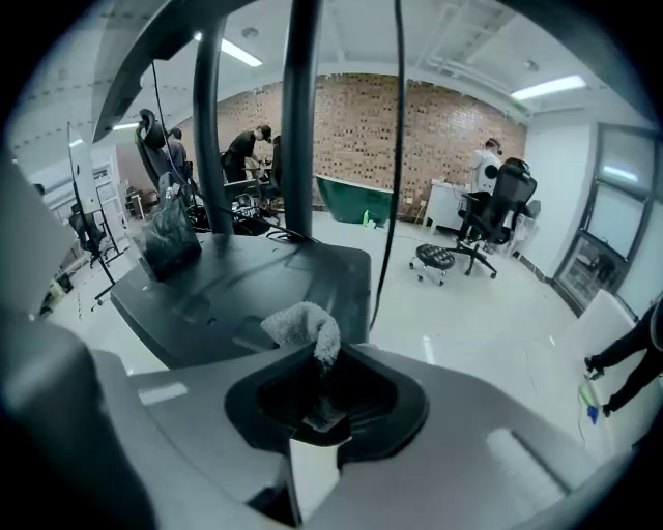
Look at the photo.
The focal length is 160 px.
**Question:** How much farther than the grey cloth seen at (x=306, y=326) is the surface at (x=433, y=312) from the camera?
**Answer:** 0.84 m.

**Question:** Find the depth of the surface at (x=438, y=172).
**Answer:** 2.13 m.

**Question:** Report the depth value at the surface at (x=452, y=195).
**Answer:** 1.95 m.

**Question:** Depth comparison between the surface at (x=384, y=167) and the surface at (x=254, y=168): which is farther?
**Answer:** The surface at (x=384, y=167).

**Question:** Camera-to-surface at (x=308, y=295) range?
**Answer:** 0.17 m.

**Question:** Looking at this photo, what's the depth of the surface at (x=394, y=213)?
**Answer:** 0.13 m.

